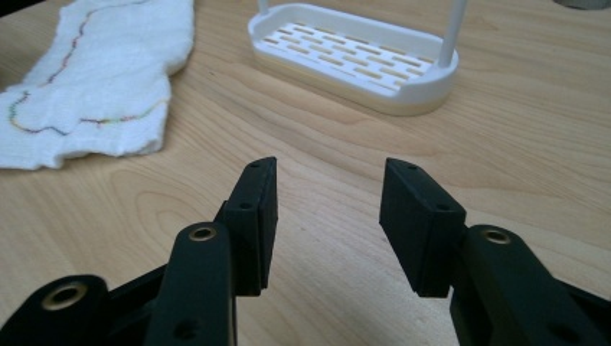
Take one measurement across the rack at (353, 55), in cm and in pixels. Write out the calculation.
True size ≈ 14.2 cm
Opposite edges: (262, 58), (458, 58)
Size in the image = 458 − 262 = 196 px
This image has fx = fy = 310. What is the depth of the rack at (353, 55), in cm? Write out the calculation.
Depth = focal length × true size ÷ size in the image = 310 × 14.2 ÷ 196 = 22.5 cm
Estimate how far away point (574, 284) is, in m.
0.130
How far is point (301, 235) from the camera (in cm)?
15.7
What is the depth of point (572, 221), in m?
0.148
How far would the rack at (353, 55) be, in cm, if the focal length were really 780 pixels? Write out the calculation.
Depth = focal length × true size ÷ size in the image = 780 × 14.2 ÷ 196 = 56.5 cm
